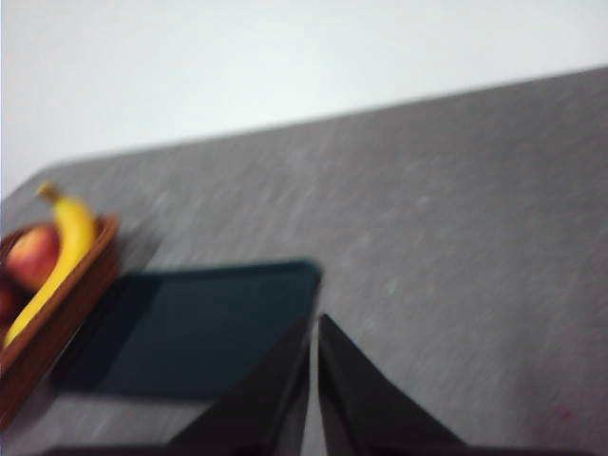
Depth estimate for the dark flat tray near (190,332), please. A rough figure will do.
about 0.43 m

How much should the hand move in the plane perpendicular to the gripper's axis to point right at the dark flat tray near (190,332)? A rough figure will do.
0.12 m to the left, 0.18 m down

